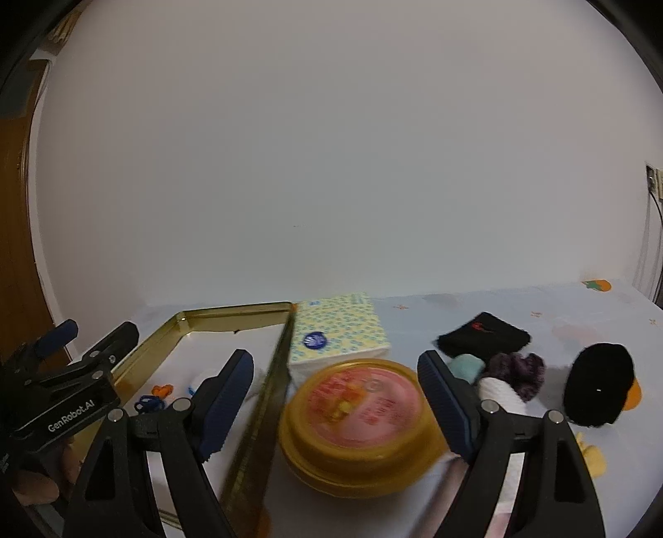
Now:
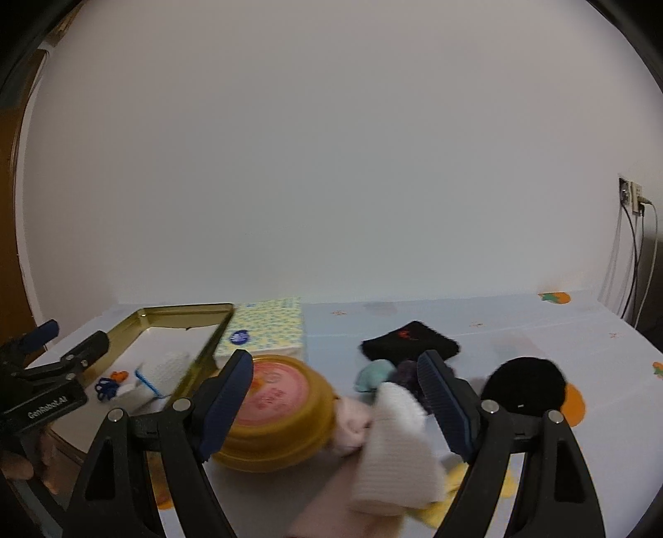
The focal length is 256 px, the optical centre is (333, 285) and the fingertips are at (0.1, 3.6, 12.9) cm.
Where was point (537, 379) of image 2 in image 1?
[611, 363]
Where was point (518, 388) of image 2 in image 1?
[596, 374]
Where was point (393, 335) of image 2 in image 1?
[467, 328]
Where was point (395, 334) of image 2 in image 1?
[468, 327]
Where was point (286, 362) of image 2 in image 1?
[381, 365]
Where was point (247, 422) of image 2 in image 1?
[357, 443]
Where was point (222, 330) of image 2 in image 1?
[289, 332]
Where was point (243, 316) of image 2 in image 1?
[310, 316]
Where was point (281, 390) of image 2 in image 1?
[389, 400]
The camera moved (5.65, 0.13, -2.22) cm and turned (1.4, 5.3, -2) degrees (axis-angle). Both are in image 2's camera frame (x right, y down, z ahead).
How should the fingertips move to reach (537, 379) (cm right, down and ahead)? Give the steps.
In image 1: (611, 363)
Lens distortion: too large to triangulate
Depth ≈ 14.3 cm
Right of the camera ≈ 16.1 cm
Down from the camera ≈ 7.4 cm
From the fingertips = (right, down, depth) - fingertips = (16.1, 7.4, 14.3) - (0.1, 3.6, 12.9) = (16.0, 3.8, 1.4) cm
Between the fingers? no
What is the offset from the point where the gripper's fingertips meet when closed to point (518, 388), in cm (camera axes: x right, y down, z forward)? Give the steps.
In image 1: (596, 374)
Lens distortion: too large to triangulate
Depth ≈ 15.1 cm
Right of the camera ≈ 14.7 cm
Down from the camera ≈ 8.2 cm
From the fingertips = (right, down, depth) - fingertips = (14.7, 8.2, 15.1) - (0.1, 3.6, 12.9) = (14.6, 4.6, 2.2) cm
Between the fingers? no
